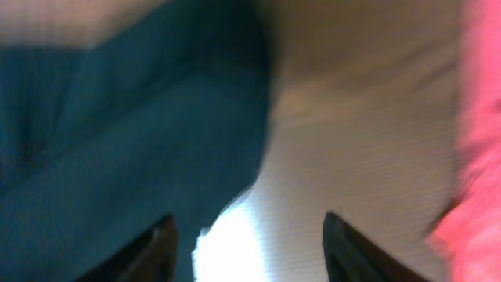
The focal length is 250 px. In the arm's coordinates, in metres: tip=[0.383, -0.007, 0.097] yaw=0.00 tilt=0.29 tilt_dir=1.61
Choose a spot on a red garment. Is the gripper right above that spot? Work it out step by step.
Red garment: pixel (465, 241)
Going straight down, the gripper lands at: (250, 166)
Gap right in the picture ≈ 0.172 m
Gap up in the picture ≈ -0.059 m
Picture right, in the arm's axes = (cos(yaw), sin(yaw)) = (cos(0.00), sin(0.00)) = (1.000, 0.000)
Picture up, in the arm's axes = (-sin(yaw), cos(yaw)) = (0.000, 1.000)
Move = gap right · picture right + gap up · picture up = 0.172 · (1.000, 0.000) + (-0.059) · (0.000, 1.000) = (0.172, -0.059) m
Goal = tip + move = (0.383, -0.007) + (0.172, -0.059) = (0.555, -0.066) m
Length of the move = √(0.172² + (-0.059)²) = 0.182 m
Lined up (within 0.02 m)? 0.182 ≥ 0.02, so no
